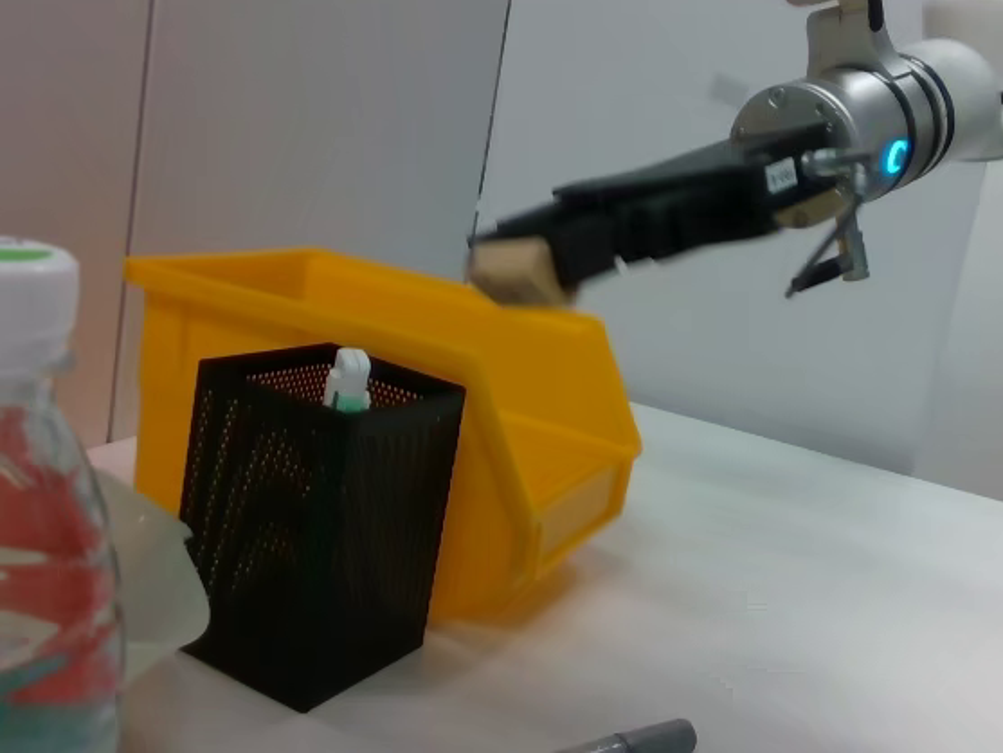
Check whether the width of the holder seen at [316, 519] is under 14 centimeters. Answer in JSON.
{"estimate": true}

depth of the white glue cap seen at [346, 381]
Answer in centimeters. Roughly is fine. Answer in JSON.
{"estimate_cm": 36}

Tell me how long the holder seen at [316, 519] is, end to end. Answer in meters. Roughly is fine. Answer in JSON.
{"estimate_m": 0.14}

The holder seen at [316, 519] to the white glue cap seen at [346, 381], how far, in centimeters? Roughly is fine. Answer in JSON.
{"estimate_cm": 5}

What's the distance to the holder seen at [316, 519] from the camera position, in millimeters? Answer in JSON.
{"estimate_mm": 375}

